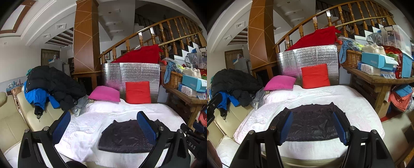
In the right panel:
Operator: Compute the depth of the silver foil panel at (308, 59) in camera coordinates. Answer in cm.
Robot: 120.5 cm
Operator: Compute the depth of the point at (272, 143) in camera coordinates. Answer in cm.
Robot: 5.3 cm
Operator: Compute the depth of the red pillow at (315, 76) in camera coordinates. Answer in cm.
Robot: 116.1 cm
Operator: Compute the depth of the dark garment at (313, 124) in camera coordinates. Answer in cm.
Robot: 42.6 cm
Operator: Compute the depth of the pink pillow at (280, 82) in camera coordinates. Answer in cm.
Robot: 92.1 cm
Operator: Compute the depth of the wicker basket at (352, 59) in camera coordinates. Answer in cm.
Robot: 77.5 cm
